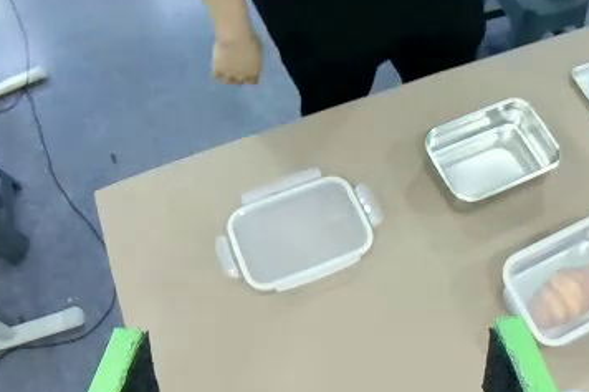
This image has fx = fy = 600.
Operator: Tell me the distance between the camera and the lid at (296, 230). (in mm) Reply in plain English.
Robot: 834 millimeters or so.
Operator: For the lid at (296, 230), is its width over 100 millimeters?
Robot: yes
